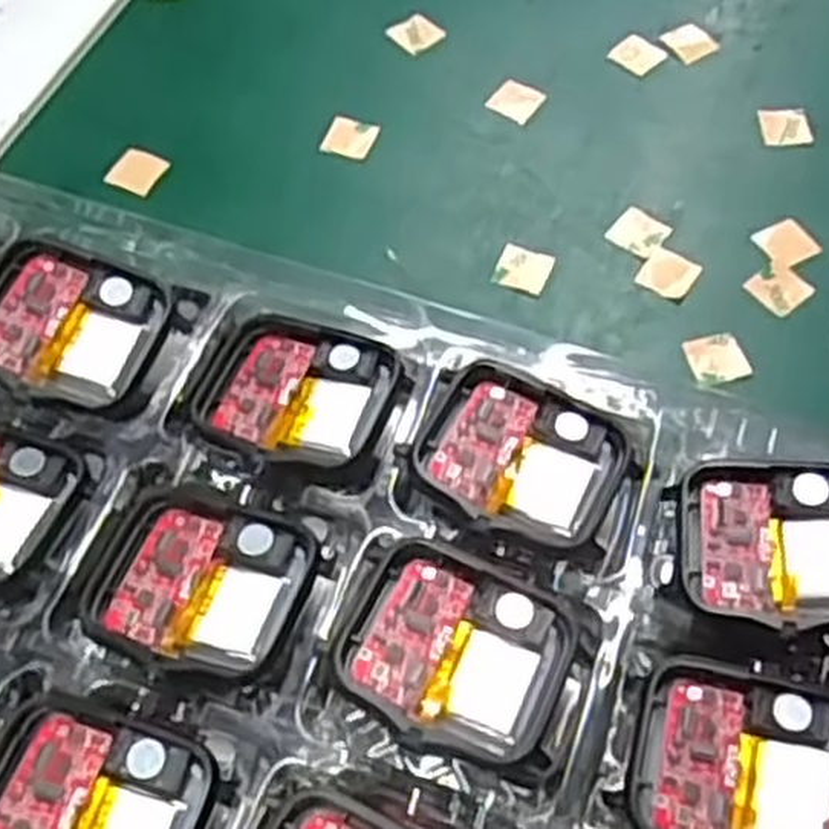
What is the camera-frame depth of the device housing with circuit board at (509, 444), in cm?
23.9
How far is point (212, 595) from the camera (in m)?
0.221
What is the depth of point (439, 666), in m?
0.207
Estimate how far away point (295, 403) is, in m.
0.247
